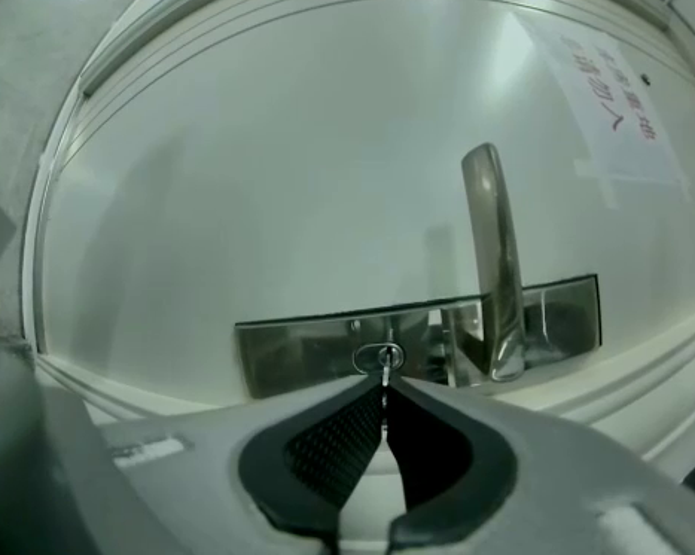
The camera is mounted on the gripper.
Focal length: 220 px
**Question:** The keyhole @ (378, 360) is it farther from camera than the door handle @ (493, 256)?
A. Yes B. No
**Answer:** A

**Question:** Depth to the spot at pixel (392, 133), please.
A. 9.0 cm B. 17.0 cm C. 32.1 cm
**Answer:** B

**Question:** distance from camera to the spot at pixel (454, 305)?
A. 9.3 cm B. 24.0 cm C. 14.9 cm D. 5.8 cm
**Answer:** C

**Question:** What depth does the camera see the spot at pixel (378, 143) at?
A. 17.2 cm B. 31.9 cm
**Answer:** A

**Question:** What's the camera depth reading for the spot at pixel (444, 67)?
A. 35.0 cm B. 16.2 cm
**Answer:** B

**Question:** Any idea how far the door handle @ (493, 256) is from the spot at pixel (374, 101)?
A. 37.9 cm B. 18.1 cm
**Answer:** B

**Question:** I'd like the distance from the camera to the spot at pixel (404, 268).
A. 16.4 cm B. 11.2 cm
**Answer:** A

